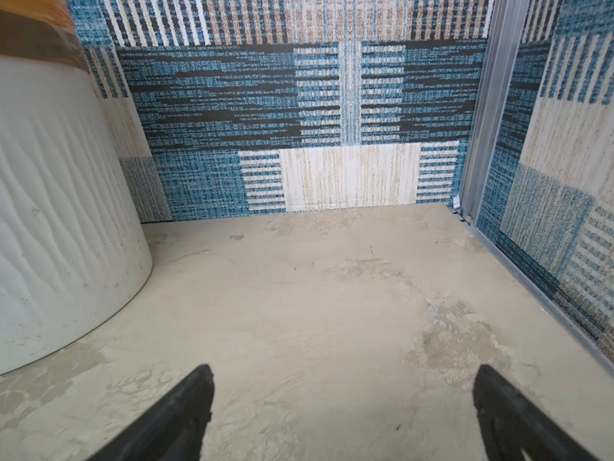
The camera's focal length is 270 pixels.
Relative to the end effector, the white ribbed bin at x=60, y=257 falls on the left.
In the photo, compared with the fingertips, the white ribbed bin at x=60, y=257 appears higher.
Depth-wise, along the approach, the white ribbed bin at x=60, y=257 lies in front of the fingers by 141 mm.
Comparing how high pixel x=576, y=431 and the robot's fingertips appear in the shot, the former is lower.
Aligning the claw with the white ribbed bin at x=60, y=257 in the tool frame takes 247 mm left and 35 mm down.
